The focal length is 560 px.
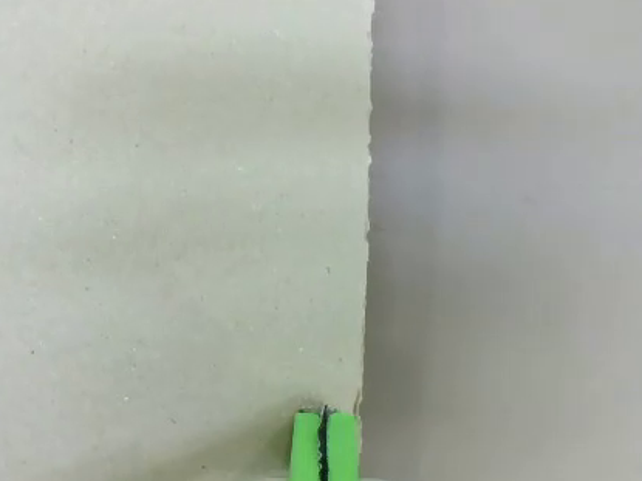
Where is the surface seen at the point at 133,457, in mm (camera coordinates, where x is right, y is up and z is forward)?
(-45, -52, 123)

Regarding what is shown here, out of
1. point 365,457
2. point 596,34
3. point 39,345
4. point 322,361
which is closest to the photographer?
point 39,345

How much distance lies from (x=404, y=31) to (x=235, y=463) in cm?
14.7

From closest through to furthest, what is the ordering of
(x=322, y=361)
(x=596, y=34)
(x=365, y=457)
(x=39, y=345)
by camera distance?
(x=39, y=345) < (x=322, y=361) < (x=596, y=34) < (x=365, y=457)

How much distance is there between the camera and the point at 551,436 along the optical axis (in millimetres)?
208

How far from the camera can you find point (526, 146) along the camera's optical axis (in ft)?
0.621

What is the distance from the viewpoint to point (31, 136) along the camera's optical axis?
0.100 m

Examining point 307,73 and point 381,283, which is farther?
point 381,283

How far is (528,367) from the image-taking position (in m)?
0.203

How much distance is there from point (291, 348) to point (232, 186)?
42 mm

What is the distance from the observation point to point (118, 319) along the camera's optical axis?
116mm

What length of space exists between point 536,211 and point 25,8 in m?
0.172

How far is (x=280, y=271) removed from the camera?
0.425 feet

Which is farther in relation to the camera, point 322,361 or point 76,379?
point 322,361

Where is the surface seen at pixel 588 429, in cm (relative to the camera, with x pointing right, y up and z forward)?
(11.4, -7.7, 20.8)

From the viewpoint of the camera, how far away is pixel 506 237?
0.639ft

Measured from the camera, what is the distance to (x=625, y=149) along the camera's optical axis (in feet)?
0.621

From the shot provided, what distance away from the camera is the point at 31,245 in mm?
104

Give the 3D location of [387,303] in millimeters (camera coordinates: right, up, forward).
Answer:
(24, -22, 199)

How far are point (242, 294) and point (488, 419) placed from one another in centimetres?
12.9

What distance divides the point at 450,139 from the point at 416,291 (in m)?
0.055

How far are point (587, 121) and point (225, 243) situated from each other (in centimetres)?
14.3

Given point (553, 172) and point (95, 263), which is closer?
point (95, 263)
